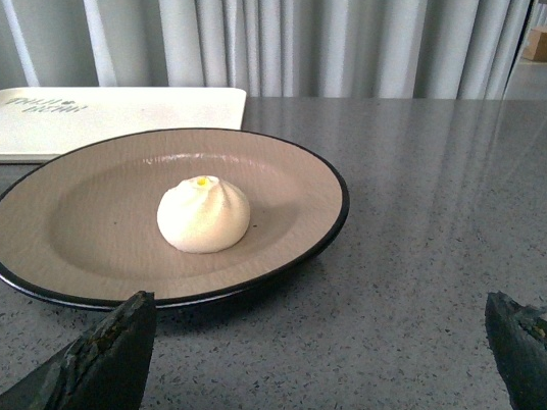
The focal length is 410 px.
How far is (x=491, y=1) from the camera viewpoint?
59.1cm

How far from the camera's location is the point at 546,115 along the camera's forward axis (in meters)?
0.60

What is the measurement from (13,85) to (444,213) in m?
0.73

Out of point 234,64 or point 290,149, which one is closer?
point 290,149

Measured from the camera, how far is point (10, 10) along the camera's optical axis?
611mm

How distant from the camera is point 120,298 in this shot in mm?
182

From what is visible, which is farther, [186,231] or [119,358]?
[186,231]

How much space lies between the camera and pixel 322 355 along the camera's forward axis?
208 mm

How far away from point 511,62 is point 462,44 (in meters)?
0.09

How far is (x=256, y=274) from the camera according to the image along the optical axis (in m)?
0.20

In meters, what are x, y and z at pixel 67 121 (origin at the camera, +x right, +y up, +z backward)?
(-0.274, 0.111, -0.544)

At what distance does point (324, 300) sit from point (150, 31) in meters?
0.57

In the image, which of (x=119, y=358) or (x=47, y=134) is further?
(x=47, y=134)

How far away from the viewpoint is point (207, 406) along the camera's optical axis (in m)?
0.18

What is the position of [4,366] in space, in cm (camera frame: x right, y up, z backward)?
(-13.5, -8.2, -20.3)

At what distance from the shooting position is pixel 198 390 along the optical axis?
0.19 m

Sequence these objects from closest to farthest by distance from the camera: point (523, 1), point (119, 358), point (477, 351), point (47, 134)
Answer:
1. point (119, 358)
2. point (477, 351)
3. point (47, 134)
4. point (523, 1)

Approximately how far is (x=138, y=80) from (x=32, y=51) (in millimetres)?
162

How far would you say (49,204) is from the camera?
0.27 meters

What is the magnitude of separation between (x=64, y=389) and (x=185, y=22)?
62.4 centimetres

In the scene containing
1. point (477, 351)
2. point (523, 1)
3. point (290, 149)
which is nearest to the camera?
point (477, 351)

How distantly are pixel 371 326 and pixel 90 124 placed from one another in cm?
45.9

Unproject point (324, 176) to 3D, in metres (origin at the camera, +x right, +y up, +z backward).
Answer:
(0.036, 0.020, -0.293)
